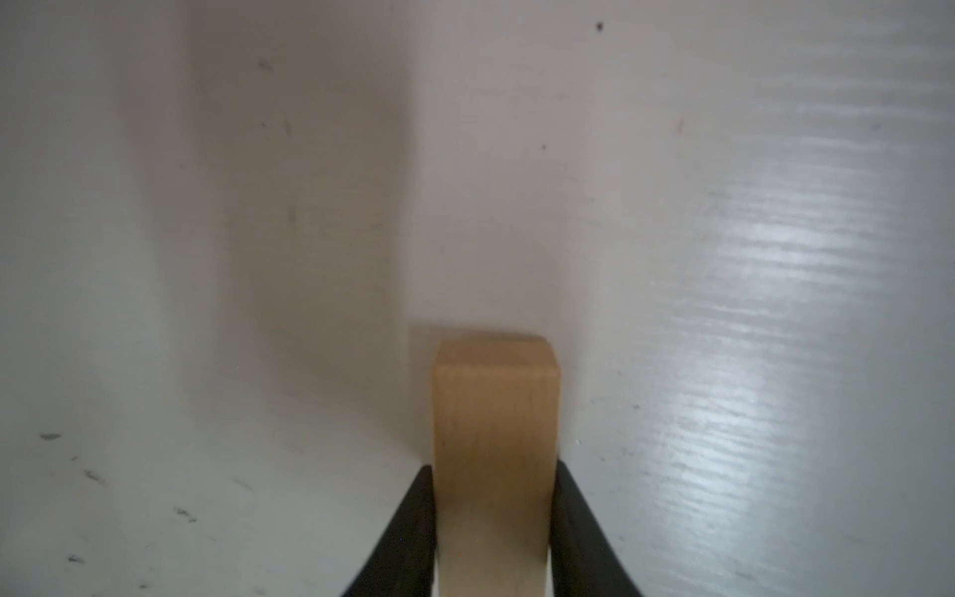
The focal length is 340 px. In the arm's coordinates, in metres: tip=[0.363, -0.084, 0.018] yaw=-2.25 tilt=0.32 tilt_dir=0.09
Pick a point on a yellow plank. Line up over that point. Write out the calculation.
Yellow plank: pixel (475, 504)
Spot straight below the gripper: (484, 484)
Offset right in the picture: about 0.002 m
Offset up in the picture: about 0.009 m (measured parallel to the ground, though from here the point appears below the landing spot)
Picture right, in the arm's axes = (cos(yaw), sin(yaw)) = (cos(-2.25), sin(-2.25)) = (-0.628, -0.778)
Picture up, in the arm's axes = (-sin(yaw), cos(yaw)) = (0.778, -0.628)
Move = offset right * picture right + offset up * picture up = 0.002 * (-0.628, -0.778) + 0.009 * (0.778, -0.628) = (0.006, -0.007) m
Goal = tip + move = (0.363, -0.084) + (0.006, -0.007) = (0.369, -0.091) m
Distance to move = sqrt(0.006^2 + (-0.007)^2) = 0.009 m
Lined up already (within 0.02 m)? 0.009 < 0.02, so yes
